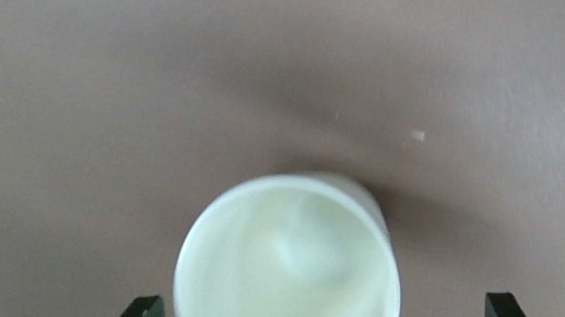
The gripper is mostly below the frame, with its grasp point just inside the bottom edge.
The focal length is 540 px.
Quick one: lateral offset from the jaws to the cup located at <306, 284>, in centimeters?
left: 1.4 centimeters
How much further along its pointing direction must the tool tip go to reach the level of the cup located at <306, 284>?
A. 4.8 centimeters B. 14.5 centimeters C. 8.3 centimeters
C. 8.3 centimeters
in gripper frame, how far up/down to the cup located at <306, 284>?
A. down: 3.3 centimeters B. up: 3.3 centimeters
A. down: 3.3 centimeters
